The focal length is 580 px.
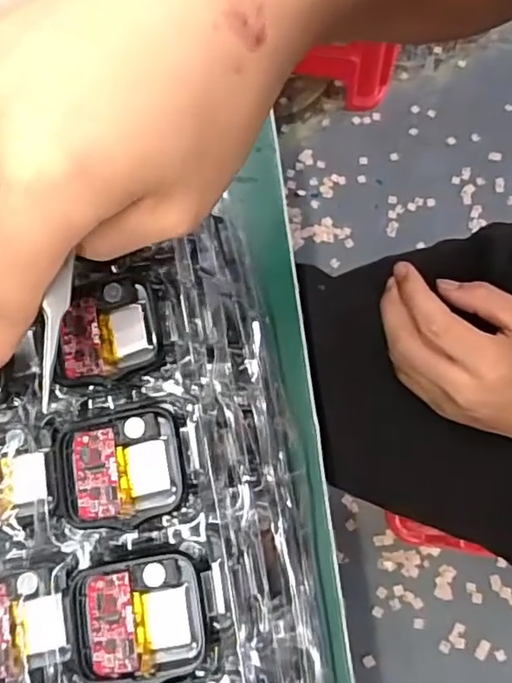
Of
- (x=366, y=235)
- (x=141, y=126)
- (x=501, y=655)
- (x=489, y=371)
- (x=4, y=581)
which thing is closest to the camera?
(x=141, y=126)

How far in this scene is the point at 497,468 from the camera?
0.38m

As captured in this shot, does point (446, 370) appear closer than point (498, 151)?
Yes

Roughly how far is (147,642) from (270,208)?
22.6 centimetres

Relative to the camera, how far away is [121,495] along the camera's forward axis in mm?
202

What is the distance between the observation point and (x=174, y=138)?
0.525 feet

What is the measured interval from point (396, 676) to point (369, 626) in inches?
3.12

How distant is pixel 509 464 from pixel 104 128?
333mm

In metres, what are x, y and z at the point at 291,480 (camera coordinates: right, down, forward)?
(0.016, 0.061, 0.254)

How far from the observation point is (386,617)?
911 millimetres

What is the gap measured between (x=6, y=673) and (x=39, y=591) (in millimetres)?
26

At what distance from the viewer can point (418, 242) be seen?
1.07 m

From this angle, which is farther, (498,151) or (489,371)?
(498,151)

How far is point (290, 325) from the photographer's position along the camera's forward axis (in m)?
0.32

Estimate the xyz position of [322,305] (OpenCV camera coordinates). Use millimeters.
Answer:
(47, -25, 406)

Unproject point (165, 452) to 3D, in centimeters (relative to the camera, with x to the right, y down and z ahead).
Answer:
(-3.2, 3.9, 20.6)

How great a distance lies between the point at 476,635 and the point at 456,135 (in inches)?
35.35

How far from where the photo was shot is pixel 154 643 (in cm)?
19.1

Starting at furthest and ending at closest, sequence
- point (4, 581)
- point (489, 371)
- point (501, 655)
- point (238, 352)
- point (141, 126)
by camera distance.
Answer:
point (501, 655) > point (489, 371) > point (238, 352) > point (4, 581) > point (141, 126)

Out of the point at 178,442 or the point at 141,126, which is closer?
the point at 141,126

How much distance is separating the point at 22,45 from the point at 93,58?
0.068 feet

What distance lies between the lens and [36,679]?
0.19m

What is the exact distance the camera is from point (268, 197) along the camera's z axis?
32.7 cm
